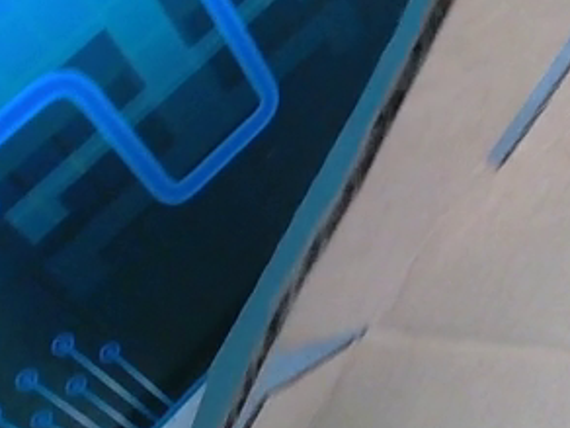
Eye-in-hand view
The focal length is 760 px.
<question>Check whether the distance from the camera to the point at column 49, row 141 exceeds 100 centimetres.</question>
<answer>no</answer>
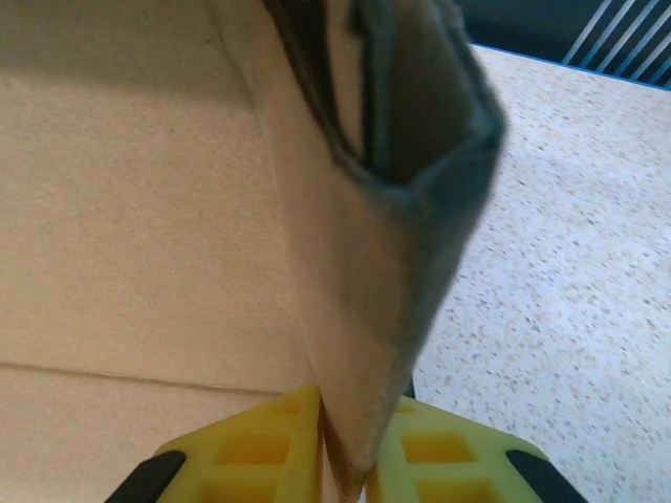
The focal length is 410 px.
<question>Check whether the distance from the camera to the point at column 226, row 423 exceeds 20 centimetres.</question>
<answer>no</answer>
